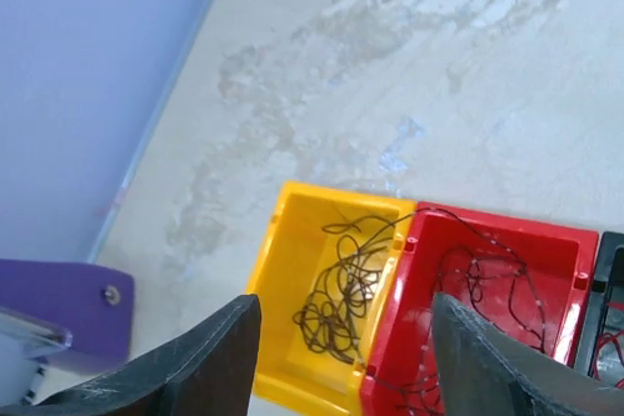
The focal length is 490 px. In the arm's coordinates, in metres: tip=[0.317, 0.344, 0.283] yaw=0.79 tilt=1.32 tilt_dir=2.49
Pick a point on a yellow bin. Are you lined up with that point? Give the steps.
Yellow bin: pixel (310, 382)
Spot straight below the gripper: (503, 395)
Gap right in the image ~ -0.155 m
Gap up in the image ~ 0.017 m
Image right, in the arm's axes = (cos(yaw), sin(yaw)) = (cos(0.79), sin(0.79)) = (0.704, 0.710)
Image up, in the arm's axes = (-sin(yaw), cos(yaw)) = (-0.710, 0.704)
Move = gap right * image right + gap up * image up = -0.155 * (0.704, 0.710) + 0.017 * (-0.710, 0.704) = (-0.121, -0.098) m
Target = tip + move = (0.317, 0.344) + (-0.121, -0.098) = (0.196, 0.246) m
Distance to move = sqrt((-0.121)**2 + (-0.098)**2) = 0.156 m
Lined up (within 0.02 m)? 0.156 >= 0.02, so no
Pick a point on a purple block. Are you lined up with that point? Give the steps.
Purple block: pixel (83, 297)
Spot straight below the gripper: (503, 395)
Gap right in the image ~ -0.394 m
Gap up in the image ~ 0.109 m
Image right, in the arm's axes = (cos(yaw), sin(yaw)) = (cos(0.79), sin(0.79)) = (0.704, 0.710)
Image up, in the arm's axes = (-sin(yaw), cos(yaw)) = (-0.710, 0.704)
Move = gap right * image right + gap up * image up = -0.394 * (0.704, 0.710) + 0.109 * (-0.710, 0.704) = (-0.355, -0.203) m
Target = tip + move = (0.317, 0.344) + (-0.355, -0.203) = (-0.038, 0.141) m
Distance to move = sqrt((-0.355)**2 + (-0.203)**2) = 0.409 m
Lined up (within 0.02 m)? 0.409 >= 0.02, so no
